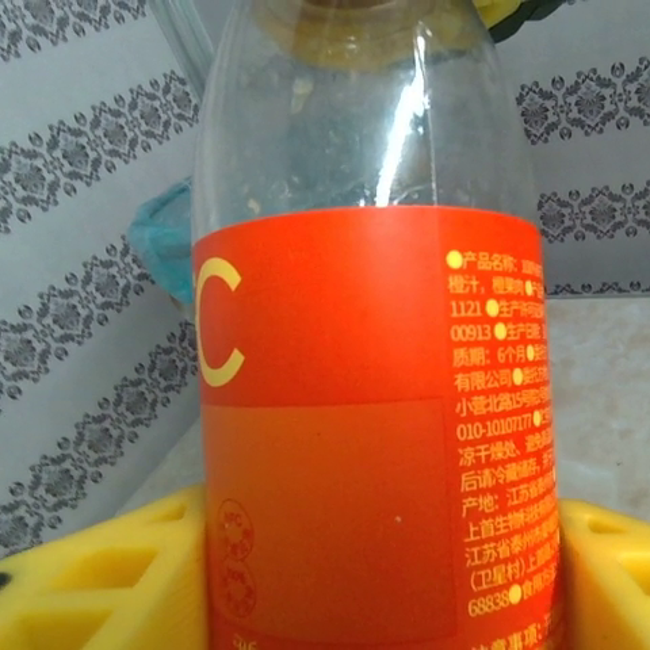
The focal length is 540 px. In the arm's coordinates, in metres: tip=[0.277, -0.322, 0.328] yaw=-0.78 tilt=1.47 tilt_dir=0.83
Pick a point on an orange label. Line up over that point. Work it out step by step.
Orange label: pixel (370, 408)
Where the gripper would land: (390, 523)
Gap right in the picture ≈ 0.010 m, after correcting for the viewing angle (in raw pixels, the point is left of the landing spot)
Gap up in the picture ≈ -0.014 m, after correcting for the viewing angle (in raw pixels, the point is above the landing spot)
Picture right, in the arm's axes = (cos(yaw), sin(yaw)) = (cos(-0.78), sin(-0.78)) = (0.711, -0.703)
Picture up, in the arm's axes = (-sin(yaw), cos(yaw)) = (0.703, 0.711)
Move = gap right * picture right + gap up * picture up = 0.010 * (0.711, -0.703) + (-0.014) * (0.703, 0.711) = (-0.003, -0.017) m
Target = tip + move = (0.277, -0.322) + (-0.003, -0.017) = (0.274, -0.339) m
Length of the move = sqrt((-0.003)^2 + (-0.017)^2) = 0.017 m
Lined up to begin with (within 0.02 m)? 0.017 < 0.02, so yes
